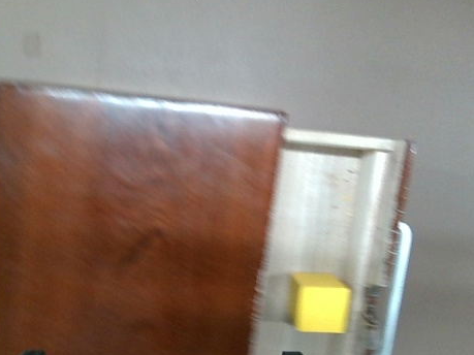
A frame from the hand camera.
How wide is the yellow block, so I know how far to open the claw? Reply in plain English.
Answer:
Approximately 5.7cm.
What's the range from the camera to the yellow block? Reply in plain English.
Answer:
Close to 40.4cm.
